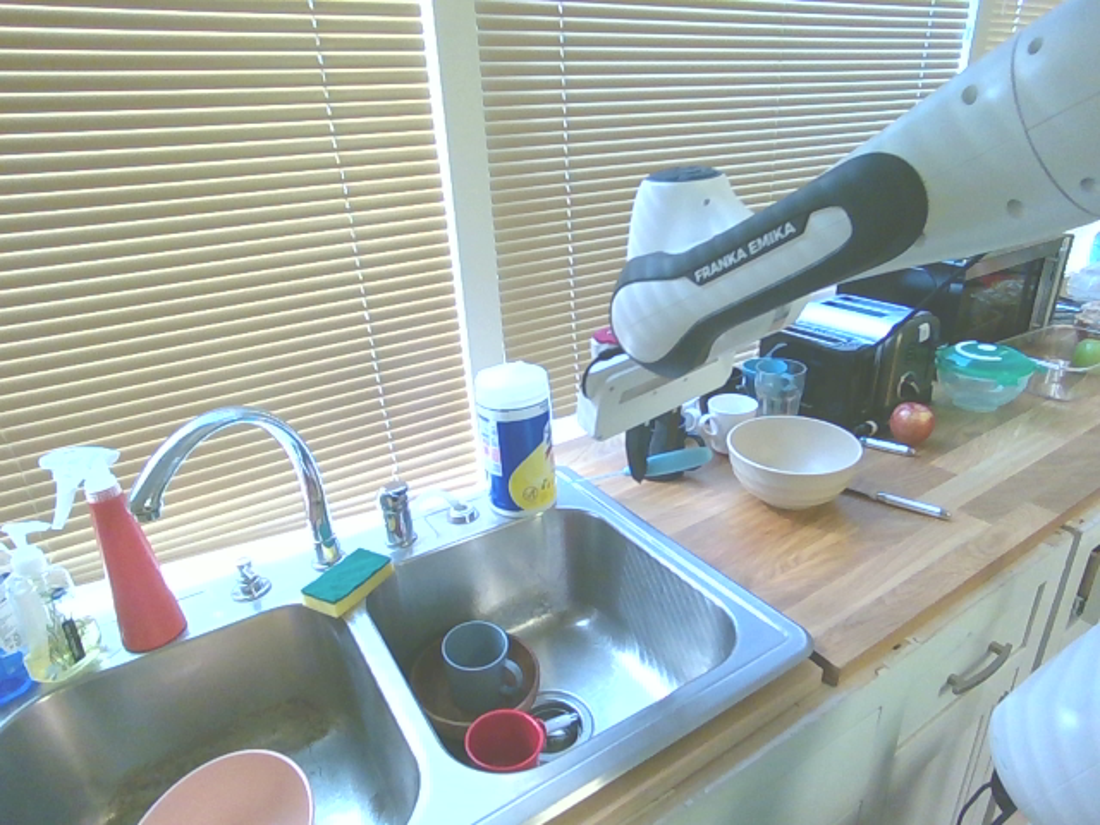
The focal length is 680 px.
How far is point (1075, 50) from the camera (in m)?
0.331
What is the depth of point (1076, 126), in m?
0.336
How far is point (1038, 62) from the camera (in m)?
0.344
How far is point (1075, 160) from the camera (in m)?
0.344
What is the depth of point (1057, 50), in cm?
33.7
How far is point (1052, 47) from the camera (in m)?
0.340
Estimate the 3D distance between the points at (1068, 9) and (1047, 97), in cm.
4.8
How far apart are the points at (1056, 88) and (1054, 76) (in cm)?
0.6
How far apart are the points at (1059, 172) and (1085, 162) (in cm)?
1.1
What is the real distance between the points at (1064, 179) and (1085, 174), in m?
0.008
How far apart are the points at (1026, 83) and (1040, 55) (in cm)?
1.3
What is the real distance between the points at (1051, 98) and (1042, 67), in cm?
1.7
